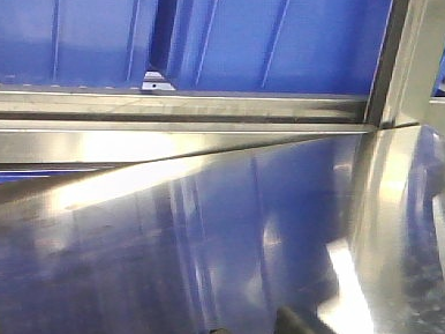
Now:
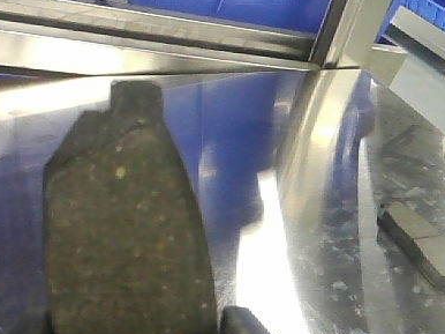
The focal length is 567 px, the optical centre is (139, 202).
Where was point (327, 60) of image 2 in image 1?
[384, 120]
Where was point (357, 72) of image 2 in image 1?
[418, 128]
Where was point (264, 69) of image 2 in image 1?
[318, 137]
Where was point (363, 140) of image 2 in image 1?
[436, 199]
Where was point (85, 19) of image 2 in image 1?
[133, 109]
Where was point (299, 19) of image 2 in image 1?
[347, 82]
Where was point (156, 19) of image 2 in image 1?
[202, 100]
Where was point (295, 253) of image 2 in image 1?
[378, 330]
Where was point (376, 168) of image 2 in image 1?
out of view
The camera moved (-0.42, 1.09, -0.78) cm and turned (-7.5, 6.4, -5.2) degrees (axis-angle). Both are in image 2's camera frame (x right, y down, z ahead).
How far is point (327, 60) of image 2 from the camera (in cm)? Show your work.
In image 1: (384, 120)
Lens distortion: small
Corrected for the turn = (384, 120) rotated by (7.5, -6.4, 5.2) degrees = (327, 67)
Parallax in y = 67 - 60 = 7 px, too small to triangulate
Depth ≈ 78.6 cm
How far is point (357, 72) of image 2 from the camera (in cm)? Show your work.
In image 1: (418, 128)
Lens distortion: small
Corrected for the turn = (418, 128) rotated by (7.5, -6.4, 5.2) degrees = (357, 79)
Parallax in y = 79 - 72 = 7 px, too small to triangulate
Depth ≈ 79.2 cm
